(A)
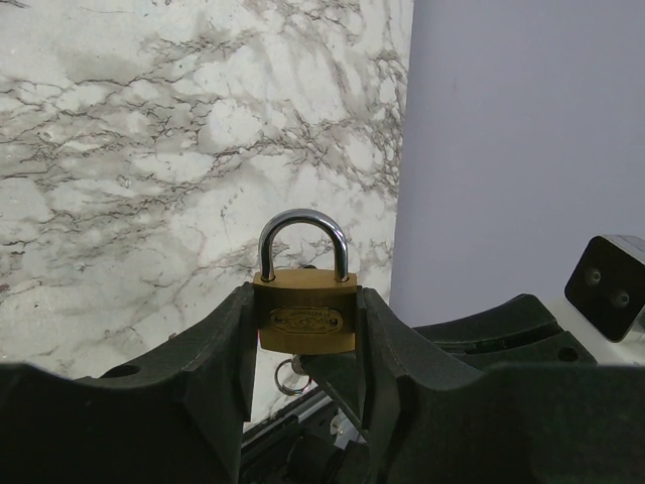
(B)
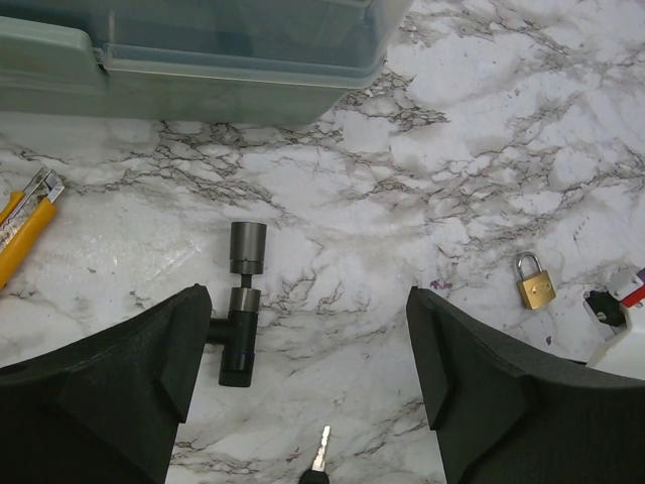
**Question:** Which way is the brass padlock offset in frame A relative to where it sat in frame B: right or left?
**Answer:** Left.

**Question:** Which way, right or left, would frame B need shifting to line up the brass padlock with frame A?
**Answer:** Left.

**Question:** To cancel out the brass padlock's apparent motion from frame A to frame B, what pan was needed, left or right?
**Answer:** Right.

